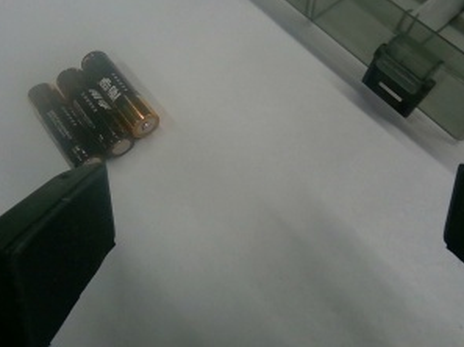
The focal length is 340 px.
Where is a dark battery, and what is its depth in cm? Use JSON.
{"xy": [78, 147], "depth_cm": 14.6}
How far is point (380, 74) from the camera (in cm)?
14.7
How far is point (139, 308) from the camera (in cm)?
13.4
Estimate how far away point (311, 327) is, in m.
0.129
